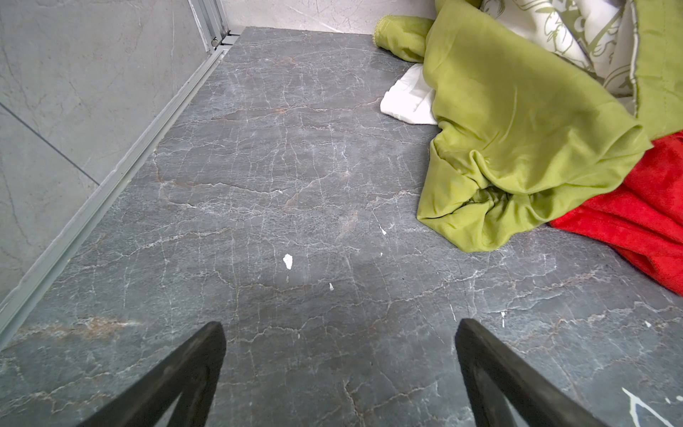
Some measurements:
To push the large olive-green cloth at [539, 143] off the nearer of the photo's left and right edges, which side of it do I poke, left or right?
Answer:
left
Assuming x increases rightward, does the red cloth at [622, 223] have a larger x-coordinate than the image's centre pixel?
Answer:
yes
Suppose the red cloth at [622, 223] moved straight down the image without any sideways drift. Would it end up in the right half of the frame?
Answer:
yes
